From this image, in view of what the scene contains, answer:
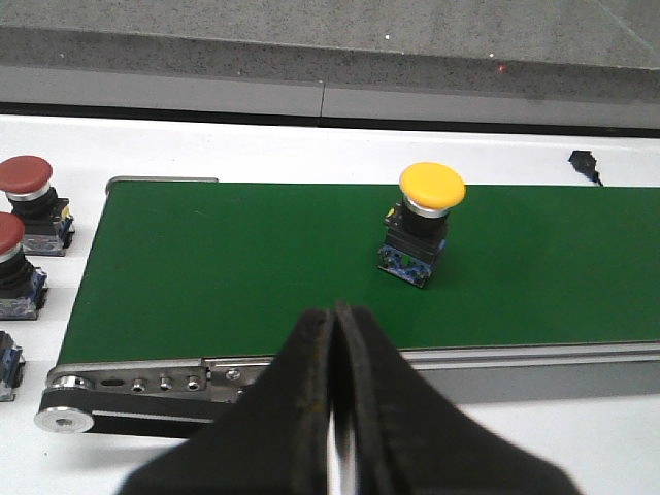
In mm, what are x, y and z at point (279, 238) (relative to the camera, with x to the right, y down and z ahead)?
(-35, 9, 354)

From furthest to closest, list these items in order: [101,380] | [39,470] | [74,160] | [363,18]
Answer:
[363,18] → [74,160] → [39,470] → [101,380]

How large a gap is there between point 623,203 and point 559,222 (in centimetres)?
7.1

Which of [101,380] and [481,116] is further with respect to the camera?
[481,116]

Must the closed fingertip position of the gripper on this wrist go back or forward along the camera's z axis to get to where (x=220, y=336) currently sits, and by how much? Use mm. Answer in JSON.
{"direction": "forward", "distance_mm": 176}

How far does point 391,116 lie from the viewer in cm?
58.1

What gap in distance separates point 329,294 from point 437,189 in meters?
0.094

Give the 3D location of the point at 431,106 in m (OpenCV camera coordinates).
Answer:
(0.114, -0.135, 0.575)

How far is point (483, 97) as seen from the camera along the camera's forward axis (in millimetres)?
569

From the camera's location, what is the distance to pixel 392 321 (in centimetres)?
31.4

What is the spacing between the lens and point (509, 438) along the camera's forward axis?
1.126 ft

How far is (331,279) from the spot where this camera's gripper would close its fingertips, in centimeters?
21.7

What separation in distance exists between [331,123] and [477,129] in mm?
175

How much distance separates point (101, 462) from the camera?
0.996 ft

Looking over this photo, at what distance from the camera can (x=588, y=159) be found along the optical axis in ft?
1.853

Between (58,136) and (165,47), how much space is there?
140mm

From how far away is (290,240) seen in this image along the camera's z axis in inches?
13.90

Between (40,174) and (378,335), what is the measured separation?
34.6cm

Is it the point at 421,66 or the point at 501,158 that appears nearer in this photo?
the point at 421,66

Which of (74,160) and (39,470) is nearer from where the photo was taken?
(39,470)

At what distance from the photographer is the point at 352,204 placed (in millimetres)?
386

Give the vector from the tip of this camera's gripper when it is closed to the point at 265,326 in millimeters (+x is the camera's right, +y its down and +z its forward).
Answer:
(-38, 26, 185)

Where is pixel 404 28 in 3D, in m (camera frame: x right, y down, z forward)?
(0.081, -0.217, 0.560)

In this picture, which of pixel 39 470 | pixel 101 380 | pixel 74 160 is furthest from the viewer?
pixel 74 160

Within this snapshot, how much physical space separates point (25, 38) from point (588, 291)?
0.520 meters

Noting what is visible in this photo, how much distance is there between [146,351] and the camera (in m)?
0.281

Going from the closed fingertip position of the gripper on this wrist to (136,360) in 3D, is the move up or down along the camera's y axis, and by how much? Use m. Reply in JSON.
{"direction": "down", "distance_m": 0.039}
